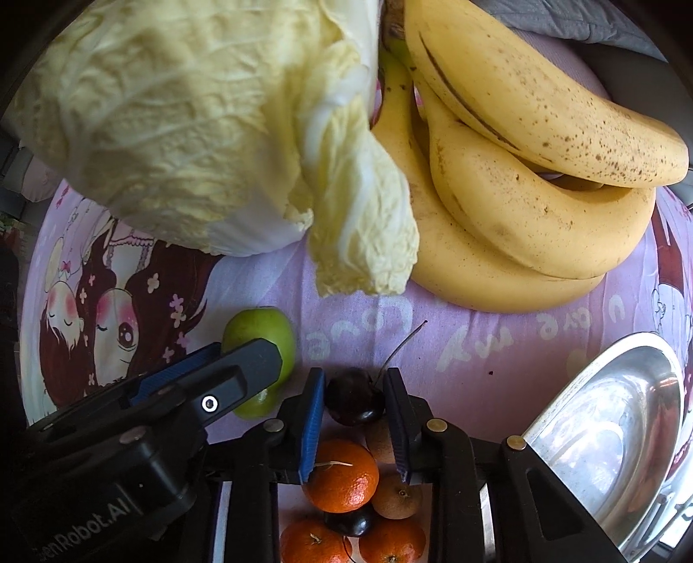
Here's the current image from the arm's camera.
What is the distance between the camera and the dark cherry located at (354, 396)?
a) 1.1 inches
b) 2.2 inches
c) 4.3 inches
c) 4.3 inches
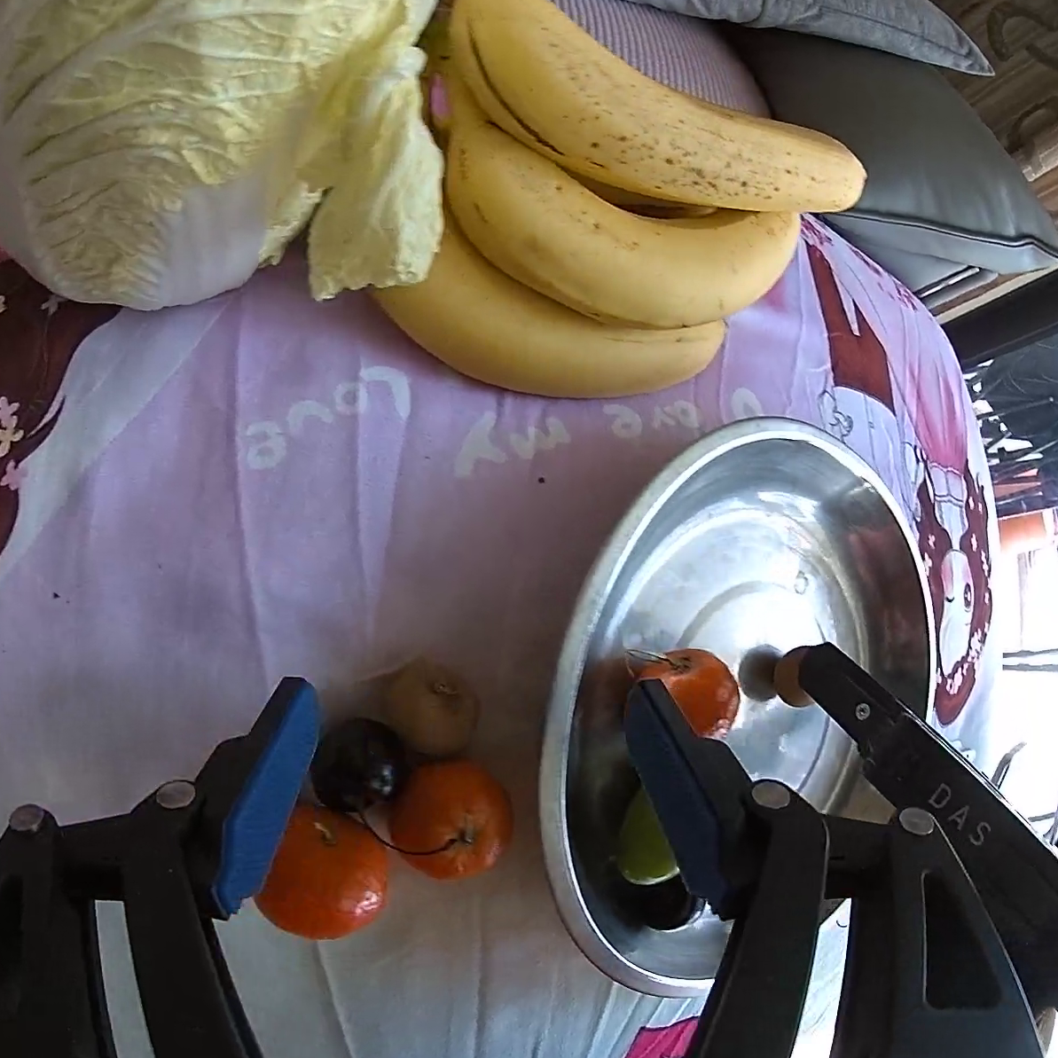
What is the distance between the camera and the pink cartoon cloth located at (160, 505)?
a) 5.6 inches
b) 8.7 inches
a) 5.6 inches
